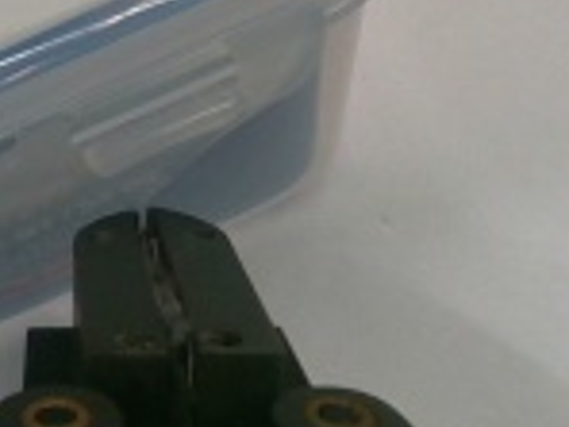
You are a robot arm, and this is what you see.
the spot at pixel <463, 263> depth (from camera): 152 millimetres
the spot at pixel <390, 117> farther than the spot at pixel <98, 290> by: 74 millimetres
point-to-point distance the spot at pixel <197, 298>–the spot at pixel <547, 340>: 77 millimetres
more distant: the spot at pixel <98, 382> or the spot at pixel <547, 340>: the spot at pixel <547, 340>
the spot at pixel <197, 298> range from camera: 89 millimetres
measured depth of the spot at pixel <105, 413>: 70 millimetres
